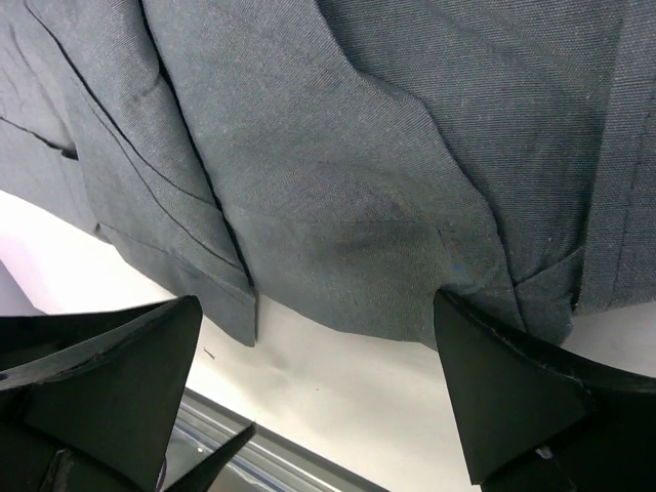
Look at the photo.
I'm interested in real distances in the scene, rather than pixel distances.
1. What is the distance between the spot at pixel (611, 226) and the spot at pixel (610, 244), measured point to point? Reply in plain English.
A straight line from the spot at pixel (611, 226) to the spot at pixel (610, 244) would be 0.2 in long.
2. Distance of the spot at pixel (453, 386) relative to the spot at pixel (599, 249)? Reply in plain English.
The estimated distance from the spot at pixel (453, 386) to the spot at pixel (599, 249) is 2.3 in.
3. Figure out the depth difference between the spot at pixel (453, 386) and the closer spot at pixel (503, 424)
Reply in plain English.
The additional distance from the camera to the spot at pixel (453, 386), beyond the spot at pixel (503, 424), is 1.4 in.
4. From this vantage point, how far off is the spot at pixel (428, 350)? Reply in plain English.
The estimated depth of the spot at pixel (428, 350) from the camera is 6.5 in.
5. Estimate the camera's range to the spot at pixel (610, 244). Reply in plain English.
From the lens, the spot at pixel (610, 244) is about 3.8 in away.
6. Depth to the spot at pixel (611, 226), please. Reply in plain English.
The spot at pixel (611, 226) appears at a camera distance of 3.7 in.
